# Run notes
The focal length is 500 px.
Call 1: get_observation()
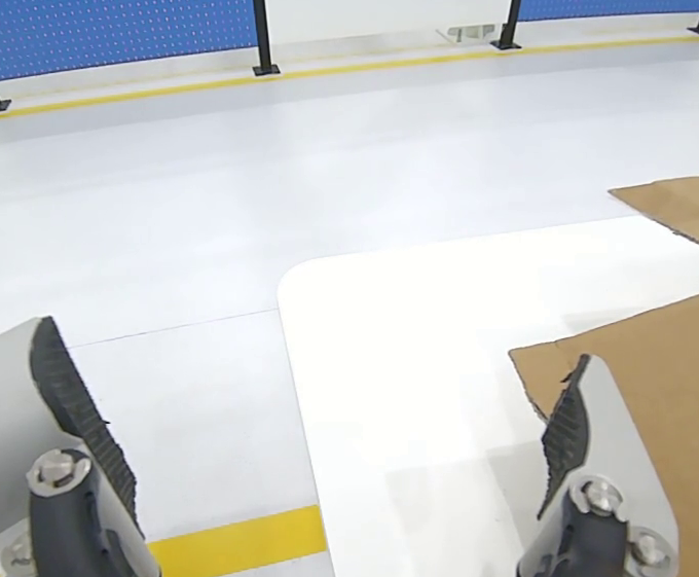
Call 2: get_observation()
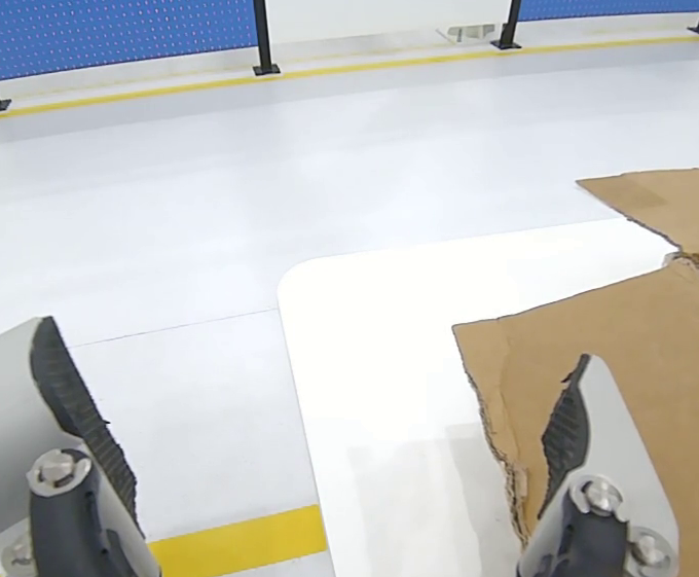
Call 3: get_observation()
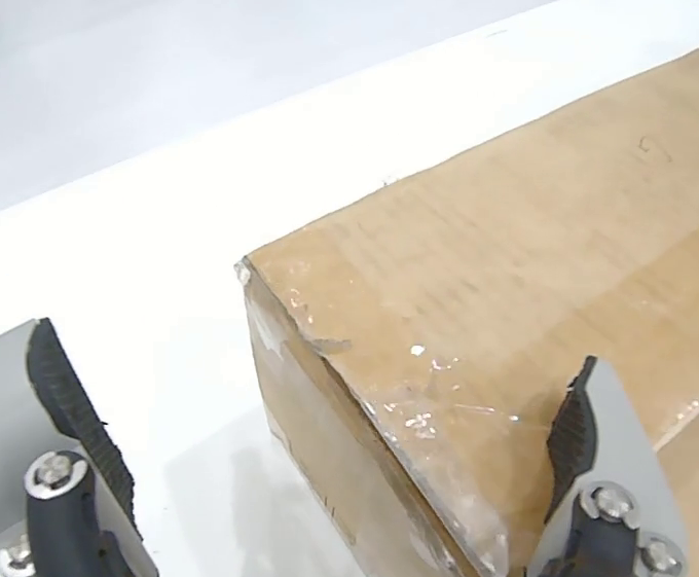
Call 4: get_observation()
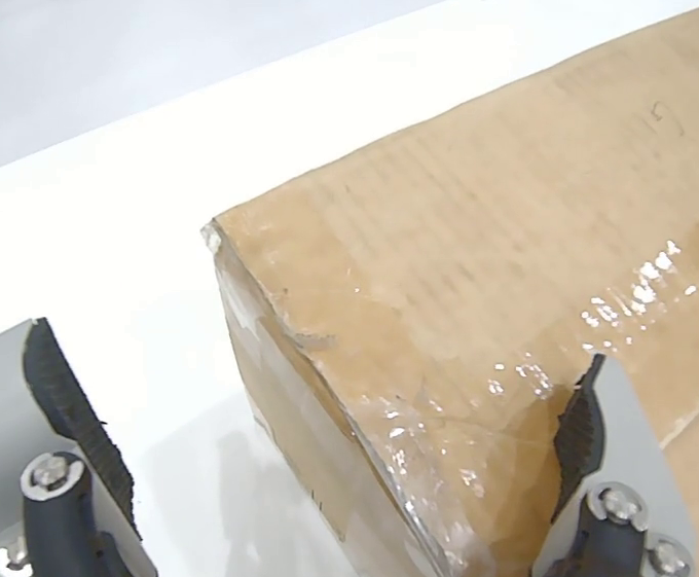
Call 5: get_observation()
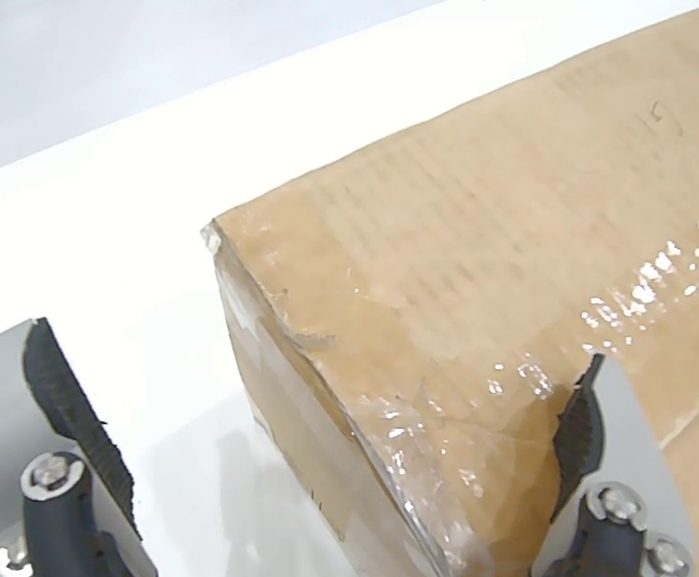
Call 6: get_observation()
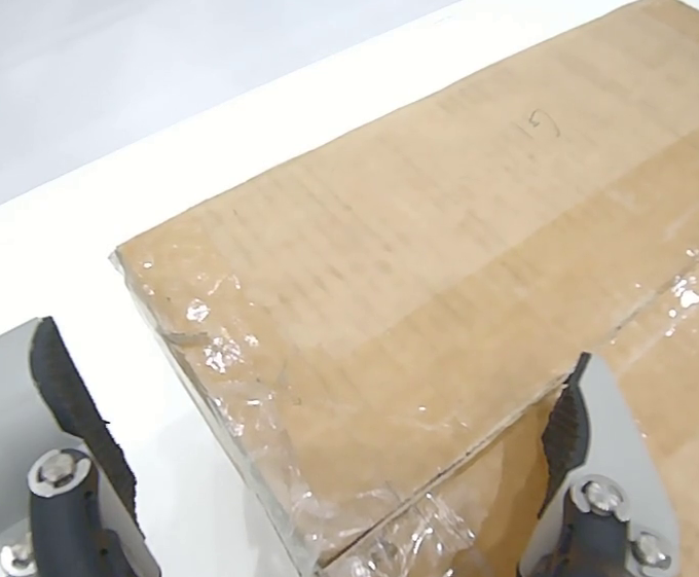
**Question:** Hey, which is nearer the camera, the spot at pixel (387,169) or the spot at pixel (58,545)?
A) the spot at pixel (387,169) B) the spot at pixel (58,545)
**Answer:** B

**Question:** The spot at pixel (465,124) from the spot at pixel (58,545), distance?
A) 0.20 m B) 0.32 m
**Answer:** A

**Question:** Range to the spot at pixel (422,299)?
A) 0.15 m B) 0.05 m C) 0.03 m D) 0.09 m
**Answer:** A

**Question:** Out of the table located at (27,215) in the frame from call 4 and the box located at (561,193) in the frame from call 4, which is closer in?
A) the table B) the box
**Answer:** B

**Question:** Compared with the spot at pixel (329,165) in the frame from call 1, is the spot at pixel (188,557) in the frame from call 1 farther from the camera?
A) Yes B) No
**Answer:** B

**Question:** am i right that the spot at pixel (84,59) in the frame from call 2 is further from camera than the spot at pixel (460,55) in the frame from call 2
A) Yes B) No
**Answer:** B

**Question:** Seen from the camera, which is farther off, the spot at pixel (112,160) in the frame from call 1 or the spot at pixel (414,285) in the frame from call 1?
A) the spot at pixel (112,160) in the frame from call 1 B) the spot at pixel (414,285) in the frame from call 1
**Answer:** A

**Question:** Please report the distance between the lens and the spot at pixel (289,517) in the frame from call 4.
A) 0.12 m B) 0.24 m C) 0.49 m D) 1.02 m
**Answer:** B

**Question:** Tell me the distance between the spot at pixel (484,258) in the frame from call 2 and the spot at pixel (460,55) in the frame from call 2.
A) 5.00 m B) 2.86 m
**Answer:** B

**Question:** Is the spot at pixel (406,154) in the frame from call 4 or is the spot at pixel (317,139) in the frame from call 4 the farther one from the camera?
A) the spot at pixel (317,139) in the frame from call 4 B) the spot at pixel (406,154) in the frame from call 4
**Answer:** A

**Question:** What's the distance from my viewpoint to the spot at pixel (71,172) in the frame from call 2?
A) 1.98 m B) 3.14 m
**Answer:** A

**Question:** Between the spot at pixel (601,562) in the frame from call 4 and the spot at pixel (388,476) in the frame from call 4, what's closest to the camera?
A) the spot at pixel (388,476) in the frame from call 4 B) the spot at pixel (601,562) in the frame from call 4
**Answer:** B

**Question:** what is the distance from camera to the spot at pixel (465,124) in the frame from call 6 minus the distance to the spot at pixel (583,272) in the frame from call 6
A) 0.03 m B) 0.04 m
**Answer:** B

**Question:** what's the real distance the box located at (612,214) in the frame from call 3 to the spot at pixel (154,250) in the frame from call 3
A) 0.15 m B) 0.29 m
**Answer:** B

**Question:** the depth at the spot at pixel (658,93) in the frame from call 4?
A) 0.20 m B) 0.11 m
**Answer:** A

